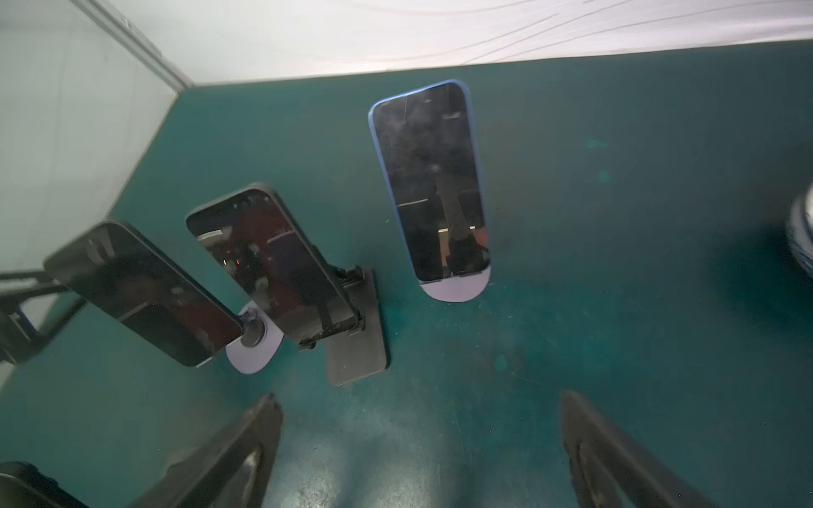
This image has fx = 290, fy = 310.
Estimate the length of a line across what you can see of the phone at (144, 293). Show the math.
Physical size ≈ 7.3 cm
Edge pixels: (124, 324), (168, 259)
Size in pixels = √((168 - 124)² + (324 - 259)²) = 78 px
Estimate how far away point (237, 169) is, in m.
0.488
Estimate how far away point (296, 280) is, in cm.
23.6
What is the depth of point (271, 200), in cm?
19.7
